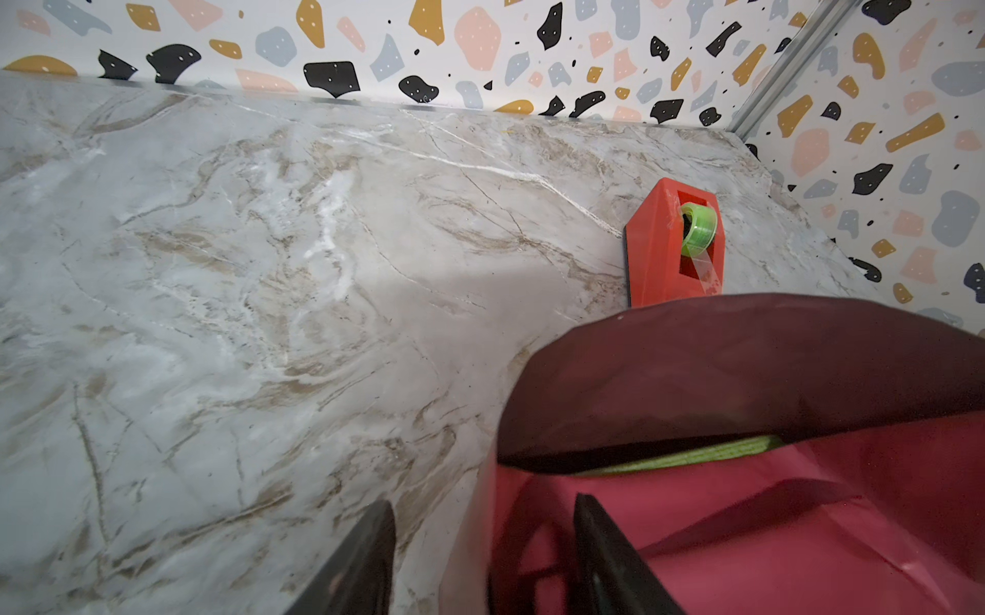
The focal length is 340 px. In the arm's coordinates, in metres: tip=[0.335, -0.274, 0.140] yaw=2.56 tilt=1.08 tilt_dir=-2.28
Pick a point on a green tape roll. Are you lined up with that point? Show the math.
Green tape roll: at (699, 216)
Spot straight below the gripper: (431, 552)
Error right in the image ~ 0.199 m
Error up in the image ~ 0.220 m
Image right, in the arm's axes = (cos(yaw), sin(yaw)) = (cos(2.56), sin(2.56)) = (-0.836, 0.549)
Image up, in the arm's axes = (-sin(yaw), cos(yaw)) = (-0.549, -0.836)
Move = error right * image right + error up * image up = 0.199 * (-0.836, 0.549) + 0.220 * (-0.549, -0.836) = (-0.287, -0.075) m
Goal = tip + move = (0.335, -0.274) + (-0.287, -0.075) = (0.048, -0.349) m
Length of the move = sqrt((-0.287)**2 + (-0.075)**2) = 0.297 m
Lined up (within 0.02 m)? 0.297 >= 0.02, so no
